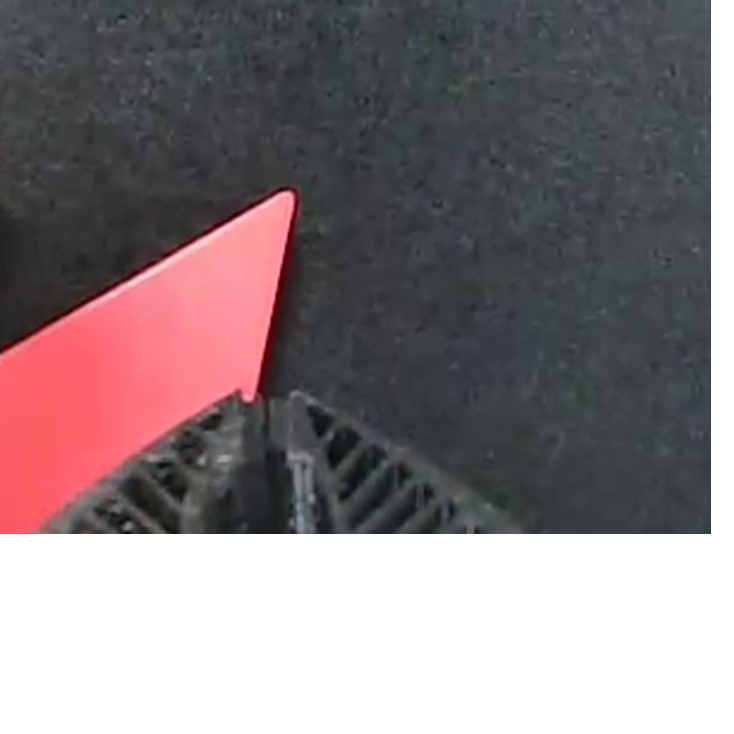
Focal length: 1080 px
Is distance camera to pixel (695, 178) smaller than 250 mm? yes
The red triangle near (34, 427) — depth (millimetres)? 150
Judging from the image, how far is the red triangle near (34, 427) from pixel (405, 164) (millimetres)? 73
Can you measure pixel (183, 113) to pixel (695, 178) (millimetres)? 92
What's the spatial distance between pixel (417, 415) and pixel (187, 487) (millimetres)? 67
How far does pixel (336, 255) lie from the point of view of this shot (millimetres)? 174
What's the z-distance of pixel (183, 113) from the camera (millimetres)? 174
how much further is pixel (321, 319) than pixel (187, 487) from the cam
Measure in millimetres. 62
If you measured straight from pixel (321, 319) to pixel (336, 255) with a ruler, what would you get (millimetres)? 11
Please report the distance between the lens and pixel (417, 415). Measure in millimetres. 170
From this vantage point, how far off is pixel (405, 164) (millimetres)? 182
